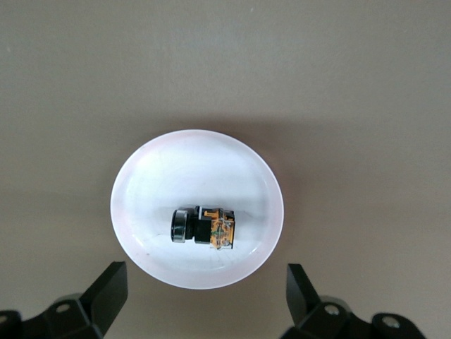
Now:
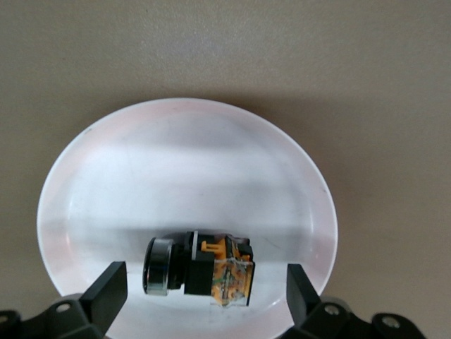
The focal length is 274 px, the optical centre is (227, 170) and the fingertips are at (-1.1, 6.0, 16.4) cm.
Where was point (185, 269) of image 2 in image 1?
[195, 226]
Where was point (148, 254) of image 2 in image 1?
[173, 218]
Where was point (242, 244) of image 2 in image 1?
[228, 213]
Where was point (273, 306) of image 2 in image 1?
[249, 255]
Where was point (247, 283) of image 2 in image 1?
[231, 234]
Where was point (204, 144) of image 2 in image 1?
[205, 154]
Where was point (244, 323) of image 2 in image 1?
[230, 261]
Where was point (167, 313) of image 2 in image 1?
[184, 254]
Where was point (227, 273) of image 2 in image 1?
[219, 228]
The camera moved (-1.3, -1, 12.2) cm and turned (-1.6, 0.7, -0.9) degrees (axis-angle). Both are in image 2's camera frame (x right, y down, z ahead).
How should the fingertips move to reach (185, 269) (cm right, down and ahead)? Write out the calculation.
In image 1: (195, 226)
Lens distortion: small
With the camera's turn undone = (195, 226) rotated by (1.6, -0.7, 0.9) degrees = (191, 218)
Parallax in y = 218 − 269 = -51 px
Pixels from centre = 218 − 170 = 48 px
Depth = (focal length × move down − pixels from centre × move ahead) / parallax = (274 × (-1) − 48 × 12.2) / (-51) = (-274 − 585.6) / (-51) = -859.6 / (-51) = 16.9 cm
Right of the camera = (x − centre x) × depth / focal length = (185 − 227) × 16.9 / 274 = -2.6 cm
Down from the camera = (y − centre y) × depth / focal length = (269 − 170) × 16.9 / 274 = 6.1 cm
Offset = (right, down, depth) − fingertips = (-2.6, 6.1, 16.9) − (-1.1, 6.0, 16.4) = (-1.5, 0.1, 0.5) cm
Between the fingers? maybe
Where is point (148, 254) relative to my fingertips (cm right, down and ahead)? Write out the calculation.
In image 1: (173, 218)
Lens distortion: small
With the camera's turn undone = (173, 218) rotated by (1.6, -0.7, 0.9) degrees = (169, 209)
Parallax in y = 209 − 254 = -45 px
Pixels from centre = 209 − 170 = 39 px
Depth = (focal length × move down − pixels from centre × move ahead) / parallax = (274 × (-1) − 39 × 12.2) / (-45) = (-274 − 475.8) / (-45) = -749.8 / (-45) = 16.7 cm
Right of the camera = (x − centre x) × depth / focal length = (148 − 227) × 16.7 / 274 = -4.8 cm
Down from the camera = (y − centre y) × depth / focal length = (254 − 170) × 16.7 / 274 = 5.1 cm
Offset = (right, down, depth) − fingertips = (-4.8, 5.1, 16.7) − (-1.1, 6.0, 16.4) = (-3.7, -0.9, 0.3) cm
Between the fingers? maybe
